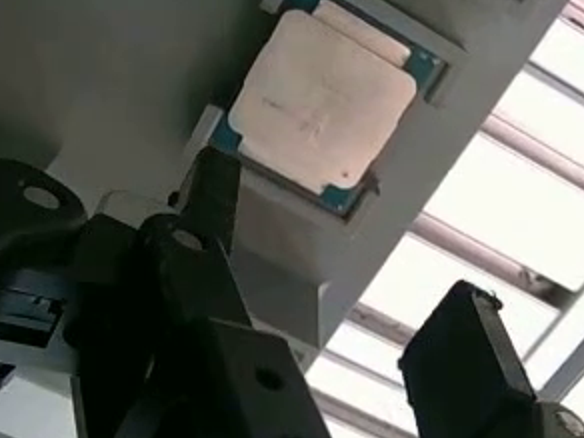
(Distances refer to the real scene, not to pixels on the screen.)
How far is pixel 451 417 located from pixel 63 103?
0.160 metres

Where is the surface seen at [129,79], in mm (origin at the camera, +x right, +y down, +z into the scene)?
(-48, -41, 238)

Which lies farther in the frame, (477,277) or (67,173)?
(477,277)

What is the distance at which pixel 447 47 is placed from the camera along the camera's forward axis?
221mm

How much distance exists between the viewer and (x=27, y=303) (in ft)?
0.329

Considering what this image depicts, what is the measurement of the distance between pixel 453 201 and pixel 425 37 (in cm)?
6.0

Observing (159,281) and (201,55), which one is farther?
(201,55)

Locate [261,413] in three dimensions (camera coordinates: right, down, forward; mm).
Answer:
(-3, 20, 79)

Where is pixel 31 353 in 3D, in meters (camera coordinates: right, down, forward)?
(-0.034, 0.018, 0.102)

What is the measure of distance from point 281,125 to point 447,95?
0.155ft

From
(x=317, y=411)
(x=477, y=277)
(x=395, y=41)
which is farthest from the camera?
(x=477, y=277)

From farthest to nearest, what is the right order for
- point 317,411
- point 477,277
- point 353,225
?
point 477,277 → point 353,225 → point 317,411

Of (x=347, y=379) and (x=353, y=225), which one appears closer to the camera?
(x=353, y=225)

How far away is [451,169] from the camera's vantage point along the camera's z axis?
0.816 feet

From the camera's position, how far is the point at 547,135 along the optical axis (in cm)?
25.1

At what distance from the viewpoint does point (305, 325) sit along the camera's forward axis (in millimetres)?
235

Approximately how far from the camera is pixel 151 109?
241 millimetres

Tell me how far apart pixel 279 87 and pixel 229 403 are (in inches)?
6.05

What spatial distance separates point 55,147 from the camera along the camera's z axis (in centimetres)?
24.6

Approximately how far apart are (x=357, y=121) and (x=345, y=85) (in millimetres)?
11

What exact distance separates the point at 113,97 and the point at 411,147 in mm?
91

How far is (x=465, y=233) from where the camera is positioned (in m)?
0.264

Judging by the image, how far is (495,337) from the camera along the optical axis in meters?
0.136
